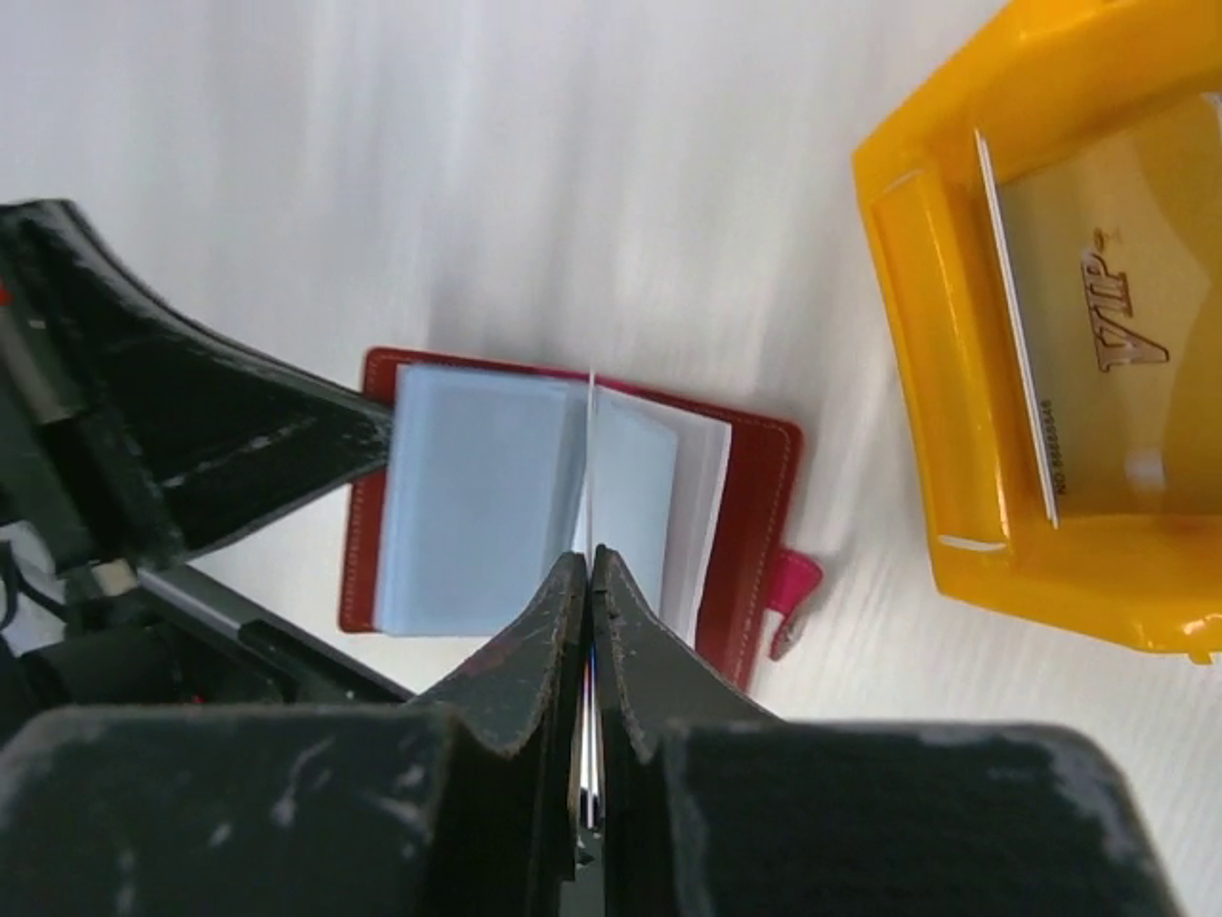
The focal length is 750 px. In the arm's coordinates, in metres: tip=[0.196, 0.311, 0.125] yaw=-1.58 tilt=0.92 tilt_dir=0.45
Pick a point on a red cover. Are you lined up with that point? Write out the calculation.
Red cover: pixel (766, 447)
Going straight down, the gripper lands at: (759, 506)
Gap right in the image ~ 0.002 m
Gap up in the image ~ 0.019 m
Image right, in the arm's axes = (cos(yaw), sin(yaw)) = (cos(-1.58), sin(-1.58)) = (-0.009, -1.000)
Image up, in the arm's axes = (-sin(yaw), cos(yaw)) = (1.000, -0.009)
Move = gap right * image right + gap up * image up = 0.002 * (-0.009, -1.000) + 0.019 * (1.000, -0.009) = (0.019, -0.002) m
New position = tip + move = (0.196, 0.311) + (0.019, -0.002) = (0.215, 0.309) m
Distance to move = sqrt(0.019**2 + (-0.002)**2) = 0.019 m
Lined up (within 0.02 m)? 0.019 < 0.02, so yes
